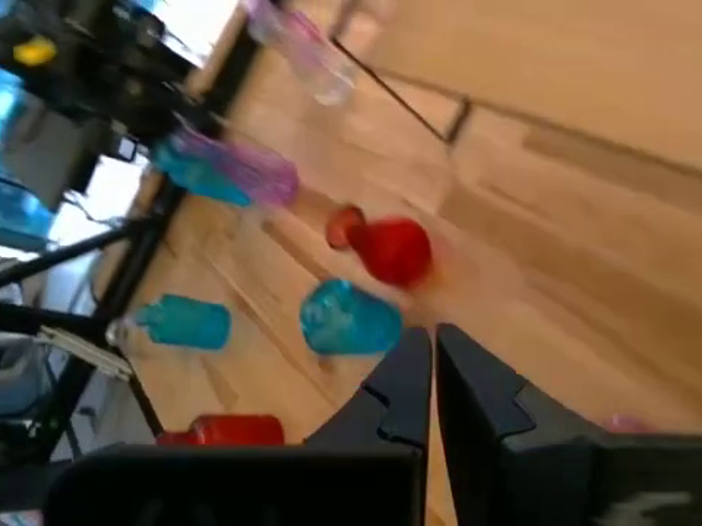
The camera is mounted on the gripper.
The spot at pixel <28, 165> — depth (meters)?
1.210 meters

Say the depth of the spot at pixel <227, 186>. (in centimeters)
63.7 centimeters

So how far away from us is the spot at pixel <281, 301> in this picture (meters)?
0.597 meters

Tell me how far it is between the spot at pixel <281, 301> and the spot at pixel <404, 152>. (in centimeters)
23.5 centimeters

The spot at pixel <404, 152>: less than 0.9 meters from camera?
yes

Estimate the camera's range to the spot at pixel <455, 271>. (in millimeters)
446 millimeters

